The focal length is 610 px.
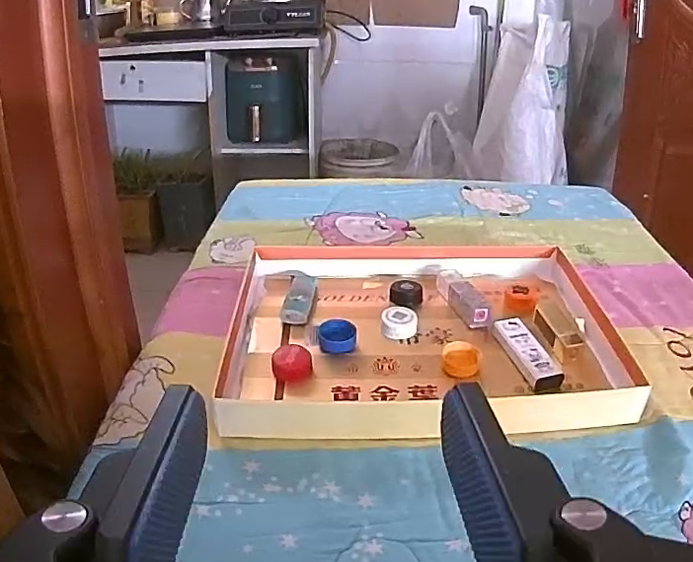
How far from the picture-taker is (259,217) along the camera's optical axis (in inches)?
28.71

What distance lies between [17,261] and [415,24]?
2.135 m

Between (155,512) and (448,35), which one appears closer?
(155,512)

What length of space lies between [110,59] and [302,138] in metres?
0.690

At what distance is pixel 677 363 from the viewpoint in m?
0.455

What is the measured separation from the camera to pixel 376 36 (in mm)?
2169

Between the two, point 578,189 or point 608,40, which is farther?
point 608,40

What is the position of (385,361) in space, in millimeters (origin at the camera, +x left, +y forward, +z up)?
(-30, 462, -62)

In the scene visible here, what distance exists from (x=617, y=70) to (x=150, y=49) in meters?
1.426

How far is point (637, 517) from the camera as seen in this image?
318mm

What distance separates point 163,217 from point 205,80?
0.528 metres

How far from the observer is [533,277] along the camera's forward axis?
576 millimetres

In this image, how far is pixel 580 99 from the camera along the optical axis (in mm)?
1728

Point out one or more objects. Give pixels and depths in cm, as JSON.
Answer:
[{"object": "orange cap", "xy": [461, 358], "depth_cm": 45.4}, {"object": "white box", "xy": [524, 349], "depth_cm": 45.6}, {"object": "shallow cardboard tray", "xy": [423, 412], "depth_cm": 38.2}, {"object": "red cap", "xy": [293, 362], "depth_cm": 44.1}, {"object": "black cap", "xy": [407, 290], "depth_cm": 53.6}, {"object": "blue cap", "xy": [336, 336], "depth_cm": 47.5}]

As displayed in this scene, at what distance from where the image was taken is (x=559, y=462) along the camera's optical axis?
36.5cm

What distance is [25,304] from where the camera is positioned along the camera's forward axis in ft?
1.070

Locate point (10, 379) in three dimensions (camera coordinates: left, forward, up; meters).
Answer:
(0.199, 0.319, -0.061)

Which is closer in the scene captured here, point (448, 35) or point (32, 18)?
point (32, 18)
